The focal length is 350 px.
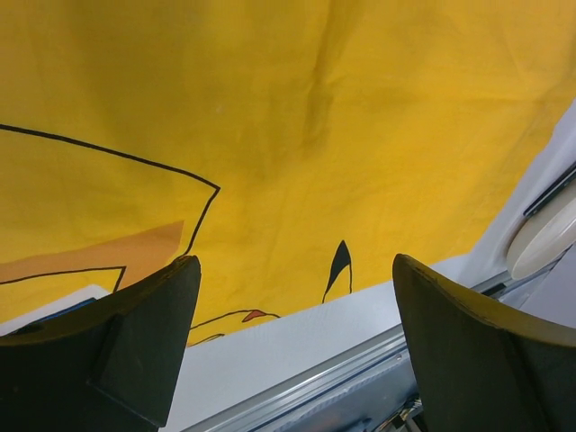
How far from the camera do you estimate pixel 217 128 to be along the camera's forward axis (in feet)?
0.522

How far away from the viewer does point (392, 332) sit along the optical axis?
489mm

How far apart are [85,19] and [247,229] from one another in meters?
0.128

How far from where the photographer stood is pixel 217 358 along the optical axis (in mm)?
295

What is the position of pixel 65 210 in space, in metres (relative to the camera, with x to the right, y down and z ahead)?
(-0.097, -0.003, 0.148)

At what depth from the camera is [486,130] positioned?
271mm

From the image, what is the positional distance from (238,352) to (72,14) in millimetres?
269

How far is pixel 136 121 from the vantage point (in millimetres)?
140

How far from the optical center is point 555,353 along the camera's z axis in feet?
0.178

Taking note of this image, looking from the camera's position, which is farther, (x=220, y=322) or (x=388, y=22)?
(x=220, y=322)

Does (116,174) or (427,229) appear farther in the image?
(427,229)

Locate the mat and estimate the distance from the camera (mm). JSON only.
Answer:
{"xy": [271, 117], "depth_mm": 169}

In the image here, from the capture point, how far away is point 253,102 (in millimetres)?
159

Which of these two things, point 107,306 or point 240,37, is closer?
point 107,306

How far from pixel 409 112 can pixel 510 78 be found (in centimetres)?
9.1

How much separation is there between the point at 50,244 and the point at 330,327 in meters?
0.281

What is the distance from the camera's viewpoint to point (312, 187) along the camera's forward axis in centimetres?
21.4

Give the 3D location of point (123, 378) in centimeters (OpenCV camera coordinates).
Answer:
(-4.1, 3.9, 8.5)
